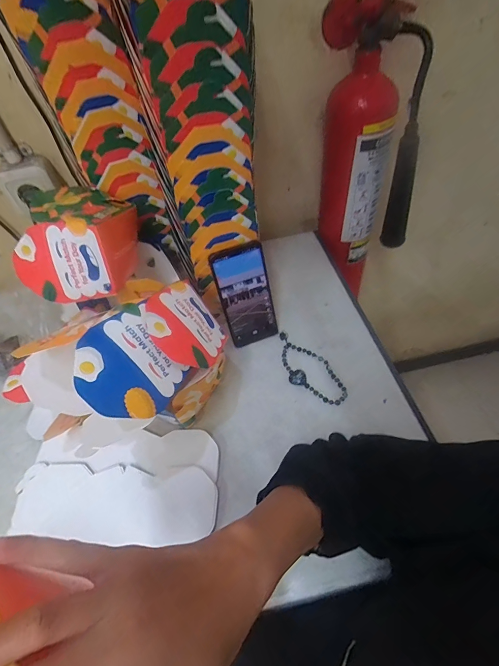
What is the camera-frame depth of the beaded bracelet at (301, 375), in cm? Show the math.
Opposite edges: (281, 353), (347, 397)
Real size parallel to the image plane ≈ 12.1 cm
Size in pixels = √((347 - 281)² + (397 - 353)²) = 79 px
Focal length ≈ 340 px
Distance from the camera = focal length × real size / size in pixels = 340 × 12.1 / 79 = 52.1 cm
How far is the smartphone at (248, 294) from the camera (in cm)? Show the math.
Opposite edges: (232, 248), (259, 341)
Real size parallel to the image plane ≈ 14.6 cm
Size in pixels = √((259 - 232)² + (341 - 248)²) = 97 px
Distance from the camera = focal length × real size / size in pixels = 340 × 14.6 / 97 = 51.2 cm
